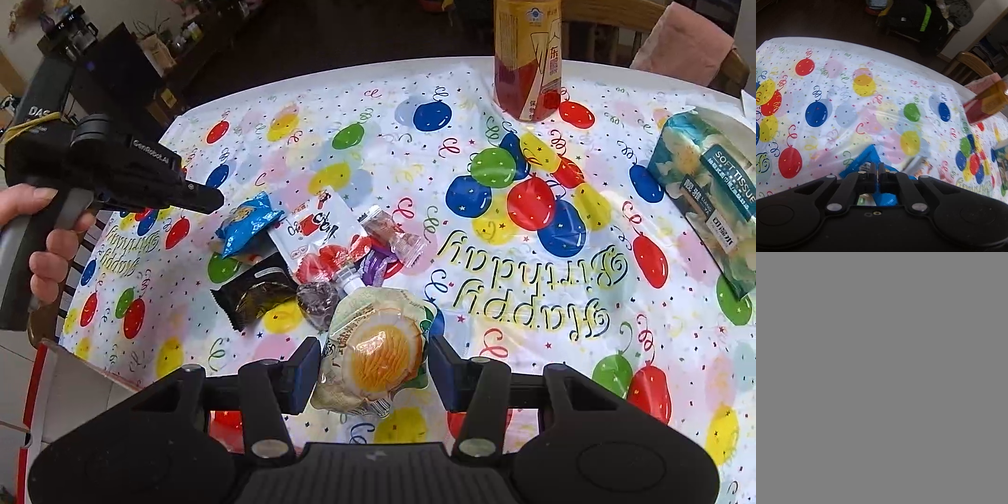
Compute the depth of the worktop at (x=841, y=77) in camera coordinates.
approx. 0.261 m

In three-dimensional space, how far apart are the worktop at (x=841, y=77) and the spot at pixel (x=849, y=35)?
approx. 1.448 m

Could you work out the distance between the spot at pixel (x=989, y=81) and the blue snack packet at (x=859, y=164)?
approx. 0.808 m

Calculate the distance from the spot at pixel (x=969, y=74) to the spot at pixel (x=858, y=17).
approx. 1.747 m

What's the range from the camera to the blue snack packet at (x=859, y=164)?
approx. 0.201 m

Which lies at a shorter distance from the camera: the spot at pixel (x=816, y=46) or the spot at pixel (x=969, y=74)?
the spot at pixel (x=816, y=46)

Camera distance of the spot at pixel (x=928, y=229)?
approx. 0.044 m

